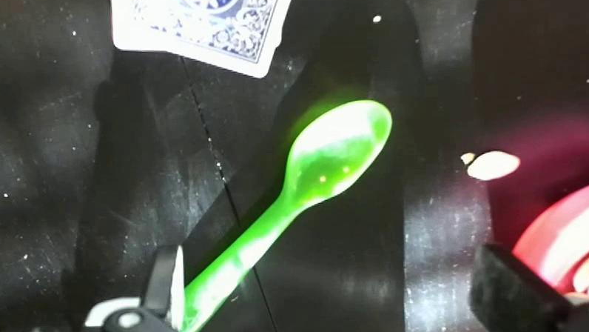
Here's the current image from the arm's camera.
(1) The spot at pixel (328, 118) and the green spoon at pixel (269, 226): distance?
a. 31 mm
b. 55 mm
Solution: b.
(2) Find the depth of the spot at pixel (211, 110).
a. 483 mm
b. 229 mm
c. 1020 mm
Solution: b.
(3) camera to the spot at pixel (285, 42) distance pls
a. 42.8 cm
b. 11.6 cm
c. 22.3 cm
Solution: c.
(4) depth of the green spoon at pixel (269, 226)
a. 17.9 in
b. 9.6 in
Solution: b.
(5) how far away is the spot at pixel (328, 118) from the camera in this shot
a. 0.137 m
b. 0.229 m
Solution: b.
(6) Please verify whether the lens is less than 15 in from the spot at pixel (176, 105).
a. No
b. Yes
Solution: b.
